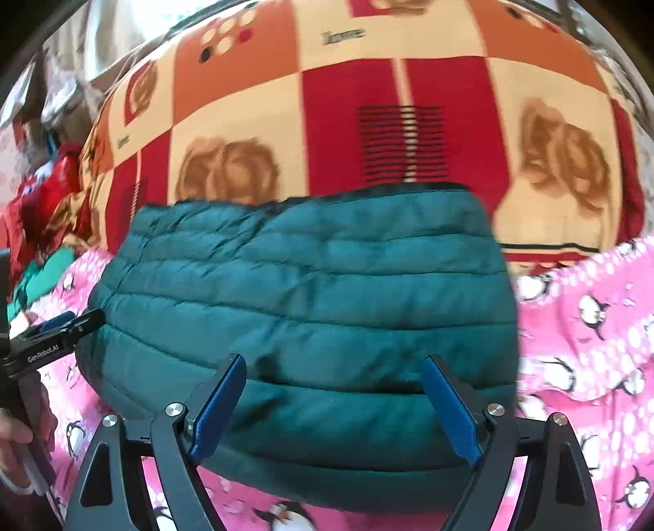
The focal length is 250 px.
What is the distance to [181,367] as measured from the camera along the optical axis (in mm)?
155

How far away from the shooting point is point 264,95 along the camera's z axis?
0.928 feet

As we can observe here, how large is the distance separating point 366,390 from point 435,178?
9.77 inches

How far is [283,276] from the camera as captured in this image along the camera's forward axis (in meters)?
0.197

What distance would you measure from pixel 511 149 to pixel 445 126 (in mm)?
93

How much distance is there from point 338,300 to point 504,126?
0.305 metres

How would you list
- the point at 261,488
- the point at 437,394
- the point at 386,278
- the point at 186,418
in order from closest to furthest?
the point at 186,418 → the point at 437,394 → the point at 261,488 → the point at 386,278

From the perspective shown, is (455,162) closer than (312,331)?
No

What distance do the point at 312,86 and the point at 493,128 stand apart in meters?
0.243

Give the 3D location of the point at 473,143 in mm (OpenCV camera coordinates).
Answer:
(180, -172, 234)

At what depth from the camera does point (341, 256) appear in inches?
8.19

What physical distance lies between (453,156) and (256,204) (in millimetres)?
264

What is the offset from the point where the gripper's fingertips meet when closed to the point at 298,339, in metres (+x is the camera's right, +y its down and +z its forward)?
(-0.018, -0.002, 0.030)

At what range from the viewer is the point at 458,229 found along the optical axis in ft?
0.627

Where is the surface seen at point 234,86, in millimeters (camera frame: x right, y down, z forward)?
(-143, -312, 288)

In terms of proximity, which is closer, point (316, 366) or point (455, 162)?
point (316, 366)

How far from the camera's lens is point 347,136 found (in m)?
0.274

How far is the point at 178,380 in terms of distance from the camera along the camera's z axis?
14.9 centimetres

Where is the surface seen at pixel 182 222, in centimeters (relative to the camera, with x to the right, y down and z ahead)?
(-16.6, -7.3, 25.3)

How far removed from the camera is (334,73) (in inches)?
9.79

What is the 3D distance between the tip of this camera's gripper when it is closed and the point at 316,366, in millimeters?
24

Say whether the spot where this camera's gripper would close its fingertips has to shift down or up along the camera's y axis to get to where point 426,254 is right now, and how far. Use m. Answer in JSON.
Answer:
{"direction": "up", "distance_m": 0.061}

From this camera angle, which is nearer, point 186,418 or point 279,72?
point 186,418

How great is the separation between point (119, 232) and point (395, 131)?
602 millimetres

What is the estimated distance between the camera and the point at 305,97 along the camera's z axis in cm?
27.0

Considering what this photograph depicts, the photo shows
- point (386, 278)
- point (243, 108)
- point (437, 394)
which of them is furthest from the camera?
point (243, 108)

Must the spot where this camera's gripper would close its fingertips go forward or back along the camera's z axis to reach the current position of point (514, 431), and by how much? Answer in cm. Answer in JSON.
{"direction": "back", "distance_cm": 7.6}
